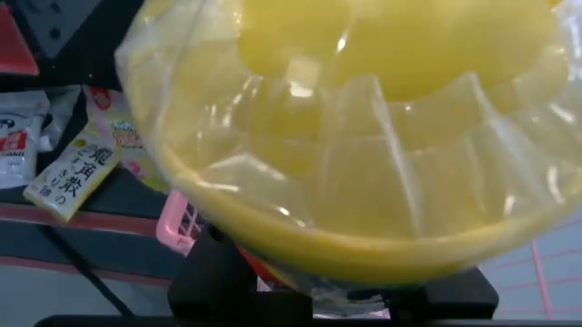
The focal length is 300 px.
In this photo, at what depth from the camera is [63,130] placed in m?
0.659

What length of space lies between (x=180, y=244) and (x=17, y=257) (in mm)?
995

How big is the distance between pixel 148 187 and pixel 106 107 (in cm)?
17.9

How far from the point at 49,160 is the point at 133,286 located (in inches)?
19.85

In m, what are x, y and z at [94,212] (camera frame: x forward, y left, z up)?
(0.578, 0.379, -0.088)

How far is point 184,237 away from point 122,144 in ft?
0.815

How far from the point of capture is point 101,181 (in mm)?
584

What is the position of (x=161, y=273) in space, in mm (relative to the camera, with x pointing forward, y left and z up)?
(896, 386, -321)

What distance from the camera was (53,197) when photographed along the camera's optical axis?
22.32 inches

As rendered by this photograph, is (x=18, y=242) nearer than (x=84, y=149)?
No

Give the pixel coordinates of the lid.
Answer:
(365, 118)

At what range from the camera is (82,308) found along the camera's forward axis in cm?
96.9

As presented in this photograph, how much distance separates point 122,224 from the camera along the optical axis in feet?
1.854

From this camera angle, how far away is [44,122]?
0.643 m

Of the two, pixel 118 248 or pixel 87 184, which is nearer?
pixel 87 184

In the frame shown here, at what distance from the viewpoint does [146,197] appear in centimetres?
58.7

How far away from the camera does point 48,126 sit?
0.638 meters

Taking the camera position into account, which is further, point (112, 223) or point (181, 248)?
point (112, 223)
